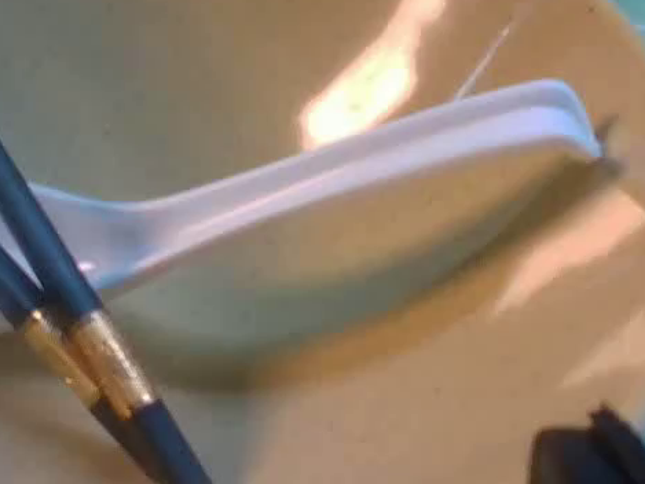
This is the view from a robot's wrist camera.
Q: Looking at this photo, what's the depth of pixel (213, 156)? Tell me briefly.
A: Pixel (213, 156) appears at a camera distance of 288 millimetres.
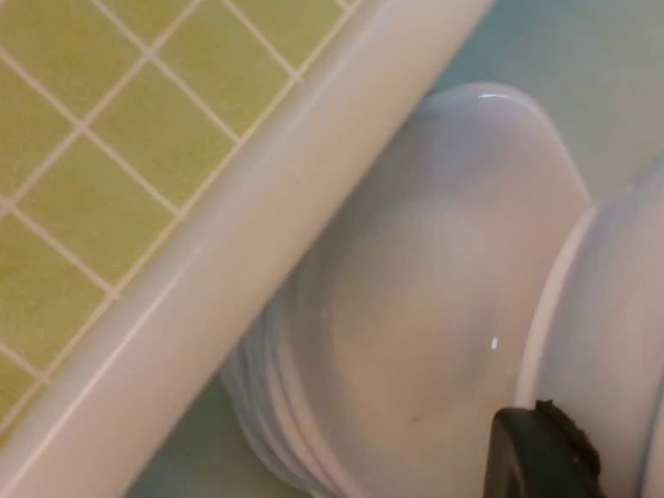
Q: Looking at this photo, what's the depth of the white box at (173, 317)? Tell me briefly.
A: The white box at (173, 317) appears at a camera distance of 138 millimetres.
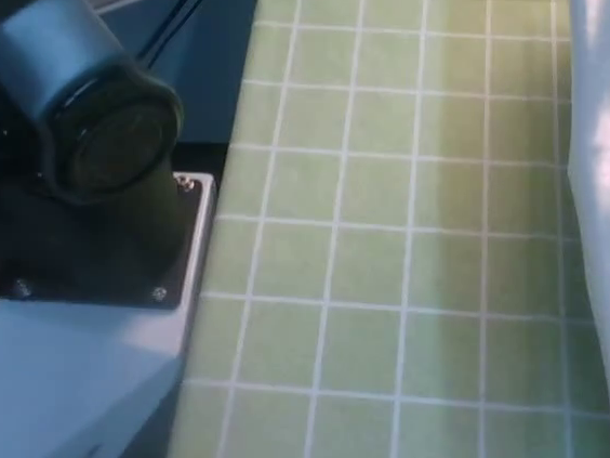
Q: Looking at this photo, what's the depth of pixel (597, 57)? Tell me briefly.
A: Pixel (597, 57) appears at a camera distance of 383 millimetres.
